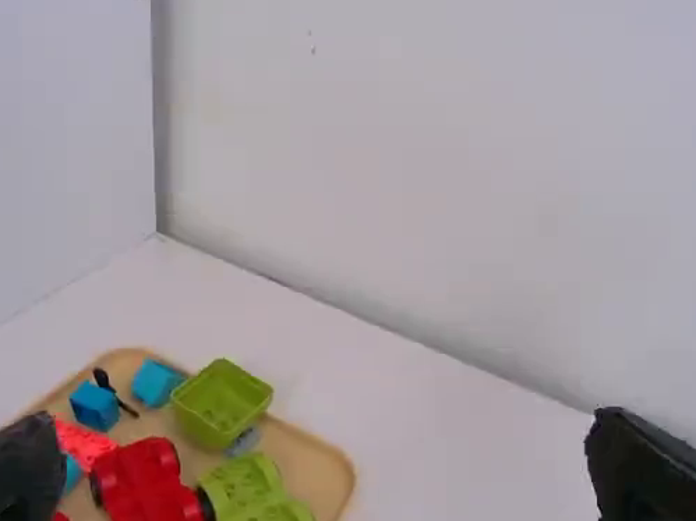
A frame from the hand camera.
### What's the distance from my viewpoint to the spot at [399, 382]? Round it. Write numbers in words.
Twenty-two inches

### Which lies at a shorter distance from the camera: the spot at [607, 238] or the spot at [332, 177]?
The spot at [607, 238]

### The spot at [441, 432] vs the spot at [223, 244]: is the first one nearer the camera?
Yes

